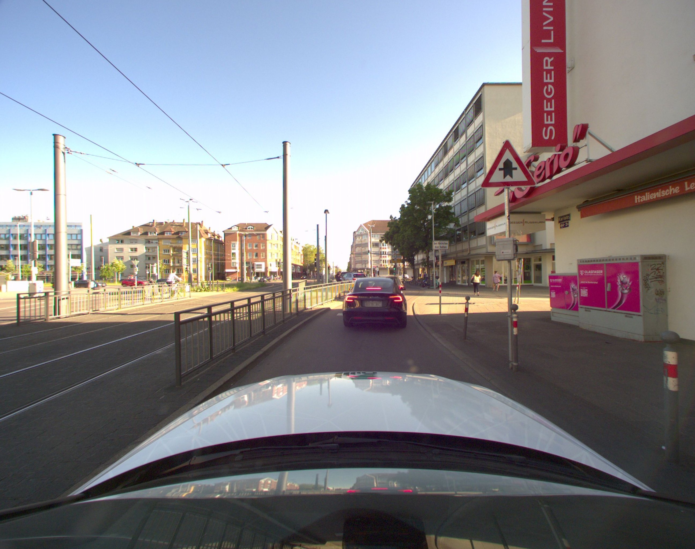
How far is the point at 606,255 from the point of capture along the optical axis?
6383 mm

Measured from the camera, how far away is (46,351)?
4.92 metres

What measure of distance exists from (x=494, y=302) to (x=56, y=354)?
14803 mm

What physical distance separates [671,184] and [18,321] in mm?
18091

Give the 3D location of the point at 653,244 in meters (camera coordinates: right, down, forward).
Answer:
(6.26, -0.59, 5.40)

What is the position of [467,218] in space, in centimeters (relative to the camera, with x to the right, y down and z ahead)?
(1309, -614, 2960)

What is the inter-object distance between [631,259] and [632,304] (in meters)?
0.90

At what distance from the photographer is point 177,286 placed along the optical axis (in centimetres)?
1561

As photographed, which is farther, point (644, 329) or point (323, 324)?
point (323, 324)

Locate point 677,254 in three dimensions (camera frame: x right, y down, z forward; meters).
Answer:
(6.26, -0.35, 5.01)

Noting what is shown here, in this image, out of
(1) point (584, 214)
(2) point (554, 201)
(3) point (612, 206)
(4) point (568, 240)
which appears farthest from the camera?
(4) point (568, 240)

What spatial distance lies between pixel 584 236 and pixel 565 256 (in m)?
0.79

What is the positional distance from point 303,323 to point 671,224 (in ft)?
27.9

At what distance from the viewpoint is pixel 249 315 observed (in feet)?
17.7

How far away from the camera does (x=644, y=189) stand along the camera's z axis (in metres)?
5.21

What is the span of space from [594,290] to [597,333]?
1004 millimetres

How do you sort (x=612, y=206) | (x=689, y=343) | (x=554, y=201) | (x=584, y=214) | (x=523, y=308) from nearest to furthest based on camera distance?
(x=689, y=343) < (x=612, y=206) < (x=584, y=214) < (x=554, y=201) < (x=523, y=308)

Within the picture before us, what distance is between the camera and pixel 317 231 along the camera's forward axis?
2610 centimetres

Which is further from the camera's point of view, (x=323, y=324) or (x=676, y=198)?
(x=323, y=324)

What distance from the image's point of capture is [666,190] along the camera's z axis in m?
4.86

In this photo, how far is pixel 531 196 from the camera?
261 inches

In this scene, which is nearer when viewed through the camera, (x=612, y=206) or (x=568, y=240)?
(x=612, y=206)

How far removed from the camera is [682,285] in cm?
494
